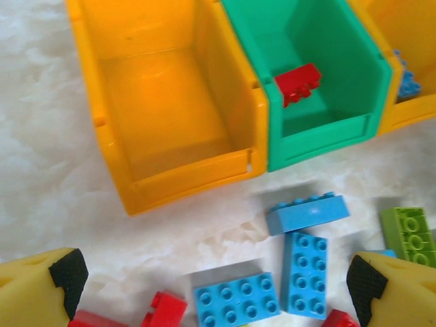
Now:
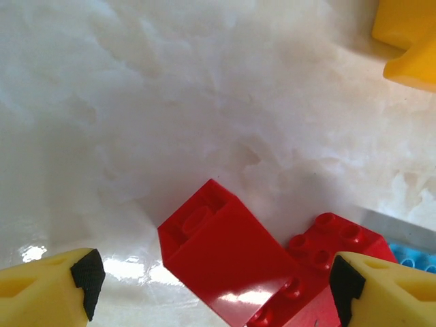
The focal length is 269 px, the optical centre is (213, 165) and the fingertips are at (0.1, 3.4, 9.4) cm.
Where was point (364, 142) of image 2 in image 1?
[165, 239]
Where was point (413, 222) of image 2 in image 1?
[229, 263]
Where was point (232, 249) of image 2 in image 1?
out of view
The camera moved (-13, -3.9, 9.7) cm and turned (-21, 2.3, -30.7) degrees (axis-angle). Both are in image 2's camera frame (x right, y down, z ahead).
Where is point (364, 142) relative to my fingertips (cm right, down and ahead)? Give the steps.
Same point in image 1: (165, 239)
Lens distortion: small
Corrected for the turn = (165, 239) rotated by (21, -2.3, 30.7) degrees = (150, 106)
Parallax in x = 150 - 364 = -214 px
Pixels from centre = 150 - 213 = -63 px
Depth = (focal length * move right - pixels from centre * move ahead) / parallax = (269 * (-13) - (-63) * 9.7) / (-214) = (-3497 - (-611.1)) / (-214) = -2885.9 / (-214) = 13.5 cm
Right of the camera = (x - centre x) * depth / focal length = (364 - 213) * 13.5 / 269 = 7.6 cm
Down from the camera = (y - centre y) * depth / focal length = (142 - 165) * 13.5 / 269 = -1.2 cm
Offset = (right, down, depth) - fingertips = (7.6, -1.2, 13.5) - (0.1, 3.4, 9.4) = (7.5, -4.6, 4.1) cm
Is that point where the fingertips would close? no
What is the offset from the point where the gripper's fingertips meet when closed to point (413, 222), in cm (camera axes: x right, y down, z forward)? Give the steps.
Same point in image 1: (229, 263)
Lens distortion: small
Corrected for the turn = (229, 263) rotated by (21, -2.3, 30.7) degrees = (194, 157)
Parallax in x = 194 - 413 = -219 px
Pixels from centre = 194 - 213 = -19 px
Depth = (focal length * move right - pixels from centre * move ahead) / parallax = (269 * (-13) - (-19) * 9.7) / (-219) = (-3497 - (-184.3)) / (-219) = -3312.7 / (-219) = 15.1 cm
Right of the camera: about 11.4 cm
Down from the camera: about 3.3 cm
Offset = (right, down, depth) - fingertips = (11.4, 3.3, 15.1) - (0.1, 3.4, 9.4) = (11.3, -0.1, 5.7) cm
Is that point where the fingertips would close? no
